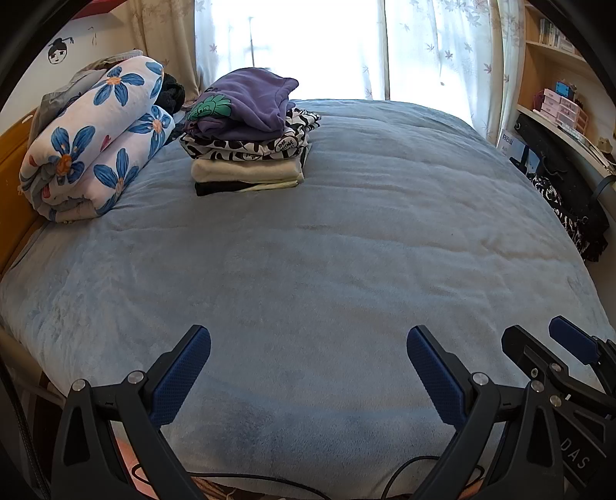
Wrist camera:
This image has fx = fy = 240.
Query: What's the depth of pixel <358, 192> in this frame, in mm? No need to be exact.
Result: 502 millimeters
Query: Point to a purple garment.
Result: <254, 100>
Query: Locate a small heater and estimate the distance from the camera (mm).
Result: No small heater visible
